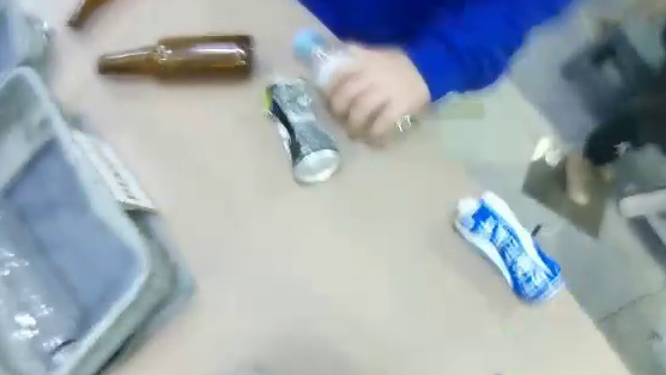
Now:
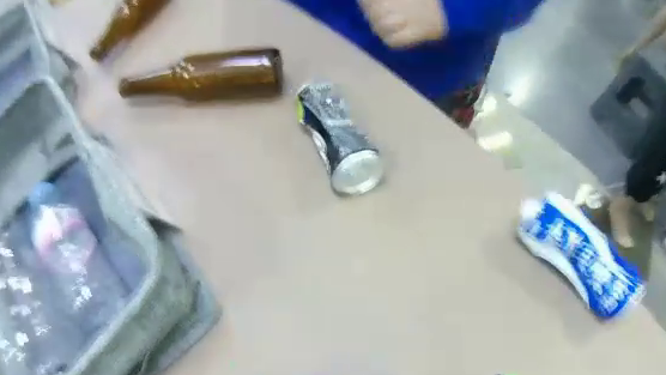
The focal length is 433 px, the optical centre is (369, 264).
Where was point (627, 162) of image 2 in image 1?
[590, 123]
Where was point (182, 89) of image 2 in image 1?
[157, 70]
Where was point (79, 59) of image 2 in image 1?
[56, 26]
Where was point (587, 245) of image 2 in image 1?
[514, 240]
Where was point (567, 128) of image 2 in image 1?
[534, 83]
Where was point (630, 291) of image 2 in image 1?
[550, 280]
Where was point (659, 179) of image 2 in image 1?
[618, 147]
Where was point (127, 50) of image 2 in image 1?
[104, 18]
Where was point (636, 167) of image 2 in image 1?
[597, 133]
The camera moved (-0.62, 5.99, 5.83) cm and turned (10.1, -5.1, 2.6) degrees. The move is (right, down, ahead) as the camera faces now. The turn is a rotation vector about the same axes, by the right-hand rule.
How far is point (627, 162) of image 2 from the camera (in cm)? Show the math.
Same point in image 1: (590, 123)
Lens distortion: too large to triangulate
Depth by eye ≈ 159.1 cm
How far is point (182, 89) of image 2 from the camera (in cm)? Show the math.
Same point in image 1: (157, 70)
Lens distortion: too large to triangulate
Depth by eye ≈ 41.0 cm
